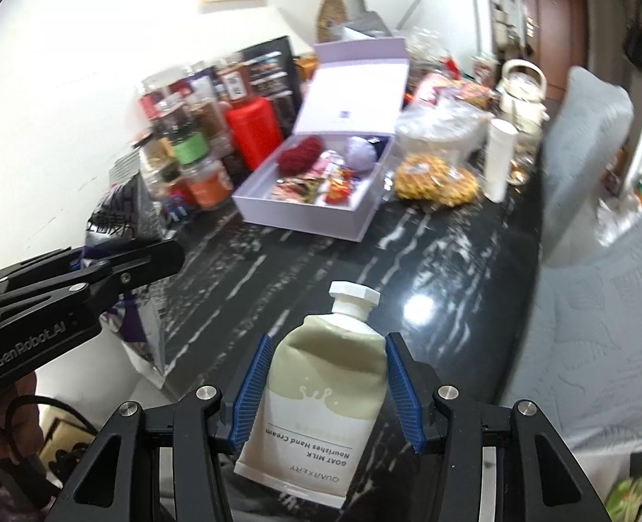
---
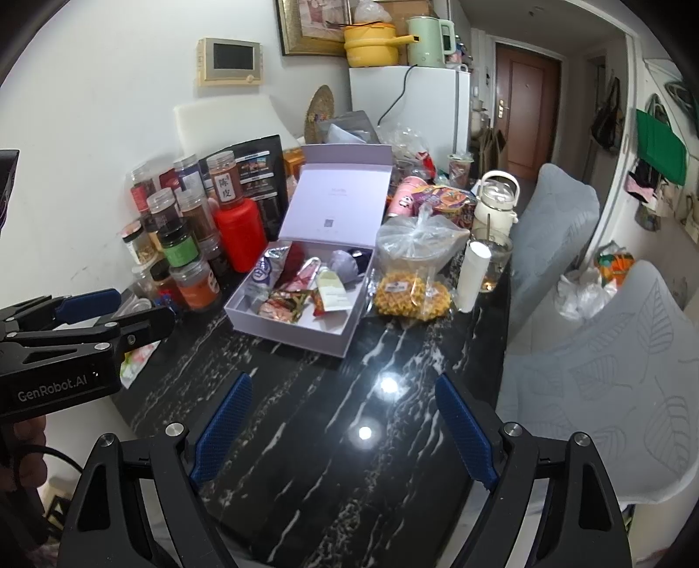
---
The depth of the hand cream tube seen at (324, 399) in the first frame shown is 9.8 cm.
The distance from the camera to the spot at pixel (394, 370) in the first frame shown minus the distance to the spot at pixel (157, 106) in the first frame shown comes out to -33.4 cm.
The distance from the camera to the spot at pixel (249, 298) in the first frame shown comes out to 37.7 cm.
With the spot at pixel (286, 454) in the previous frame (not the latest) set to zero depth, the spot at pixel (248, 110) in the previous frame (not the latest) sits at 39.7 cm.
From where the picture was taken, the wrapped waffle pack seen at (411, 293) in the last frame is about 44.3 cm away.
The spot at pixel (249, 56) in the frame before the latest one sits 49.1 cm from the camera.
